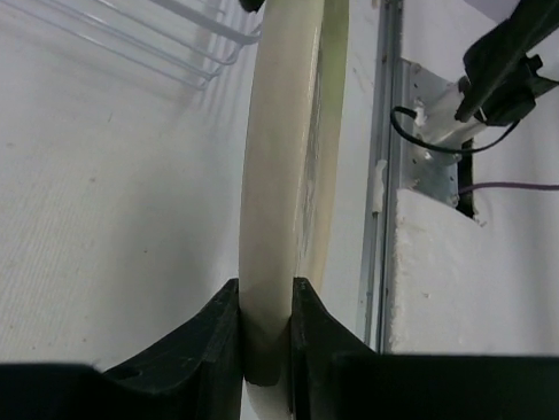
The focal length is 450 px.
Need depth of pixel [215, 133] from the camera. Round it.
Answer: I'd estimate 44cm.
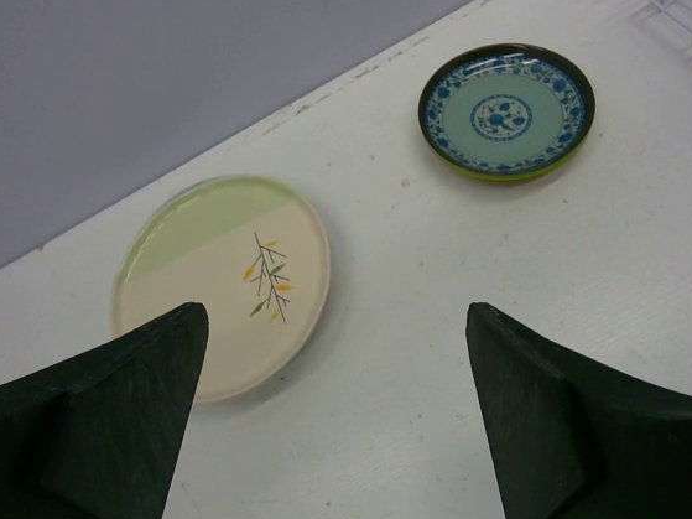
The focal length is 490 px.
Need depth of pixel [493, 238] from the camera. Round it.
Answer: I'd estimate 41cm.
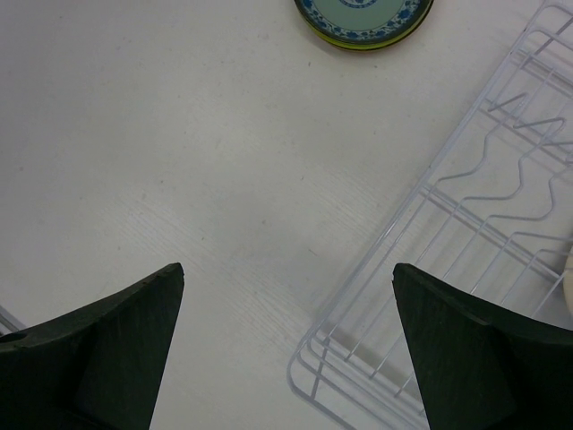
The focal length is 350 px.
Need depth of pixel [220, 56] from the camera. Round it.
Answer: I'd estimate 40cm.
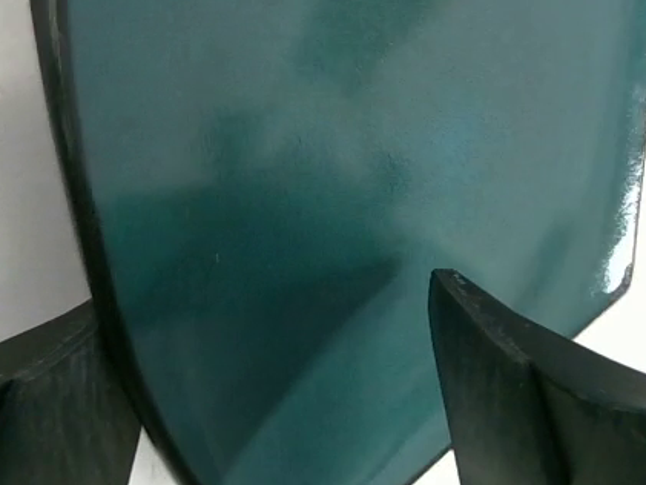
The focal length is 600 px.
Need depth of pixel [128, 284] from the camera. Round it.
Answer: I'd estimate 12cm.
